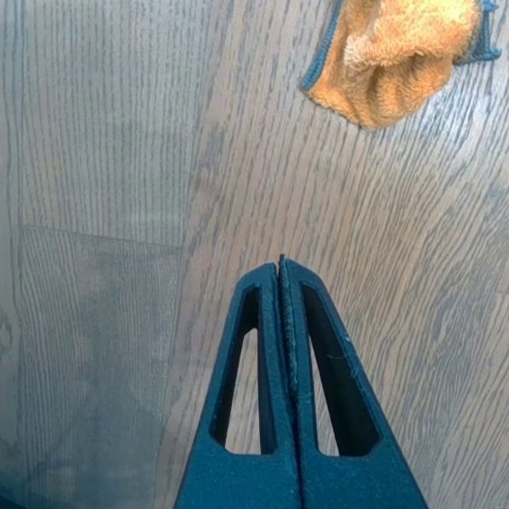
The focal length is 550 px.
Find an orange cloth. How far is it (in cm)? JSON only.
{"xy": [398, 52], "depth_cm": 29.6}
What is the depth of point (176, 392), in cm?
48.0
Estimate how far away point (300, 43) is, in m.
0.377
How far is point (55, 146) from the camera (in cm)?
40.7
